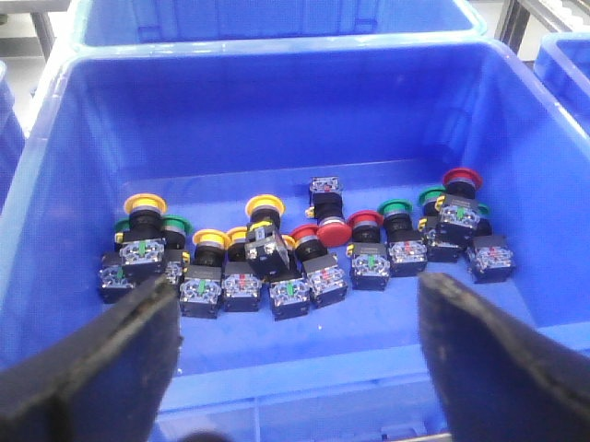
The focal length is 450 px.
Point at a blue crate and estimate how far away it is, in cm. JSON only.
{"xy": [107, 22], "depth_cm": 53.8}
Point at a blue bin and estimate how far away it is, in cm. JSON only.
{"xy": [207, 131], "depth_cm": 48.9}
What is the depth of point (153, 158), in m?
0.506
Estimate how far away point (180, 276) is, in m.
0.417
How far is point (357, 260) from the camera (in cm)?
44.0
